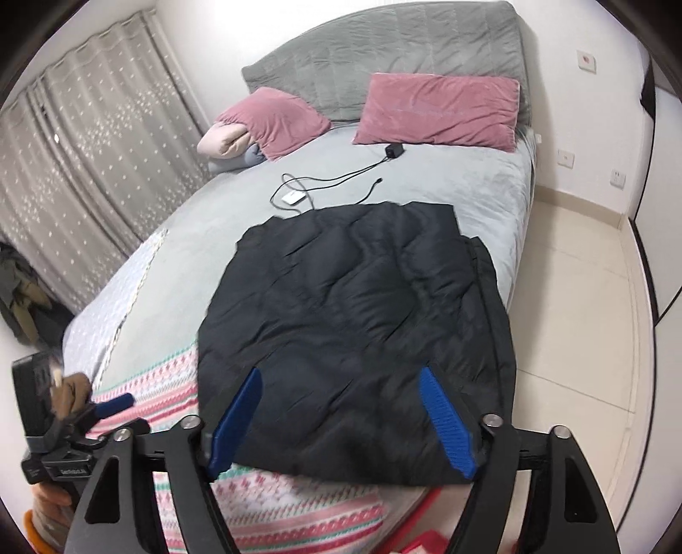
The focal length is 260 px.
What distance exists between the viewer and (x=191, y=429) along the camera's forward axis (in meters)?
0.065

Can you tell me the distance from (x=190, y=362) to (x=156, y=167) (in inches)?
85.33

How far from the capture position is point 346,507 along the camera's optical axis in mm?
256

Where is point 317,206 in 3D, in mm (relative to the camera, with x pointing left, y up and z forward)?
(69, 262, 724)

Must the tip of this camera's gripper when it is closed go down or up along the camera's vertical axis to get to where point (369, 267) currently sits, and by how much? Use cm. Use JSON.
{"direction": "up", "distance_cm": 6.3}

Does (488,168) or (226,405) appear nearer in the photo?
(226,405)

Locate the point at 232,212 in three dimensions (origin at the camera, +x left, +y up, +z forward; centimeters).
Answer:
(41.9, 32.9, 91.1)

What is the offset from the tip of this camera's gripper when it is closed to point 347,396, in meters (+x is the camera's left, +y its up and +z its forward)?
(-0.003, -0.030, 0.040)

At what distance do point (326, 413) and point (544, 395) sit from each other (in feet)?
2.419

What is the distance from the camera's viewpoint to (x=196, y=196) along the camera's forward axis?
4.221 ft

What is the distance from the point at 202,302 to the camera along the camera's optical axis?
615mm

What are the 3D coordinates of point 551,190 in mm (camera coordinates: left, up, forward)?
(-1009, 515, 885)

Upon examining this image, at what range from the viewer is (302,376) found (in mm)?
187

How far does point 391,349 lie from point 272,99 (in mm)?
1528

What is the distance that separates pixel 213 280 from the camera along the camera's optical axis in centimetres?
65.8

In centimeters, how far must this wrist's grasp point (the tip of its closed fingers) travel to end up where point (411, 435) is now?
6.7

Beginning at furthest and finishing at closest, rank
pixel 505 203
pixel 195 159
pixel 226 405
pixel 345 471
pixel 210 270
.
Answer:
pixel 195 159 > pixel 210 270 > pixel 505 203 > pixel 345 471 > pixel 226 405

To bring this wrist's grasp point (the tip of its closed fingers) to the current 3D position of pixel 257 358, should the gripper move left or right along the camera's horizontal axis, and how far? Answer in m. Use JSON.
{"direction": "left", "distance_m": 0.072}

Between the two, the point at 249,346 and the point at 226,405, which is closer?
the point at 226,405

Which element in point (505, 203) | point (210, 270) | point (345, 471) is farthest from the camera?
point (210, 270)

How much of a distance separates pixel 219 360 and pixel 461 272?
0.765ft

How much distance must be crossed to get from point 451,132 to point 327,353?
2.997 ft

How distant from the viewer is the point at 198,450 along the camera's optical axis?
60 millimetres

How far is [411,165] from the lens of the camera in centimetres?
71.9

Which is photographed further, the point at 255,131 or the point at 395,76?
the point at 255,131

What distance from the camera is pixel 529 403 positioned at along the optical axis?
560 millimetres

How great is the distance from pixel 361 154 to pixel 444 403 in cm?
99.4
